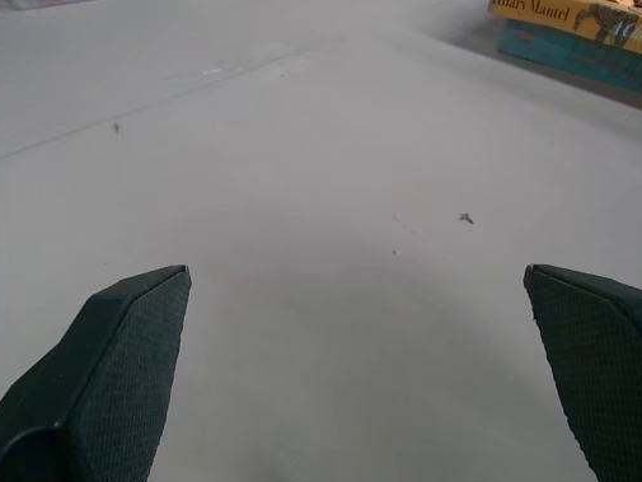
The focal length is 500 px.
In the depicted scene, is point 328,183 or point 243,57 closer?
point 328,183

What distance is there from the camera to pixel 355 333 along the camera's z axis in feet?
0.651

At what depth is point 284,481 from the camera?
0.151 meters

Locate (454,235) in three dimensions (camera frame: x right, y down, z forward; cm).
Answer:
(6.6, -0.3, 25.1)

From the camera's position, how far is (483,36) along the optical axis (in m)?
0.479

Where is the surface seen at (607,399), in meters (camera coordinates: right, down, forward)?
(0.043, 0.024, 0.075)

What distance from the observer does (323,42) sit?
423mm

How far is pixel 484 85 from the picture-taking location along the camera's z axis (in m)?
0.397

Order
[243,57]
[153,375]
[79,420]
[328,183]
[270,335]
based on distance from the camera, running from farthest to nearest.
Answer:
[243,57] → [328,183] → [270,335] → [153,375] → [79,420]

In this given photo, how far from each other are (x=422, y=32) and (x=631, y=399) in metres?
0.455

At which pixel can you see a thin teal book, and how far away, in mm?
(603, 59), 413 mm

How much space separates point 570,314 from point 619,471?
0.99 inches

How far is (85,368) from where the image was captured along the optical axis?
0.201 ft

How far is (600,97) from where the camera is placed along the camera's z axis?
0.404 meters

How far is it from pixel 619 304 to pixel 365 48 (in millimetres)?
390

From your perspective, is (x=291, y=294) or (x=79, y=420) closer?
(x=79, y=420)

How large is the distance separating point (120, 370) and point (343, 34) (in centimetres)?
42.5

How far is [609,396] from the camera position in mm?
74
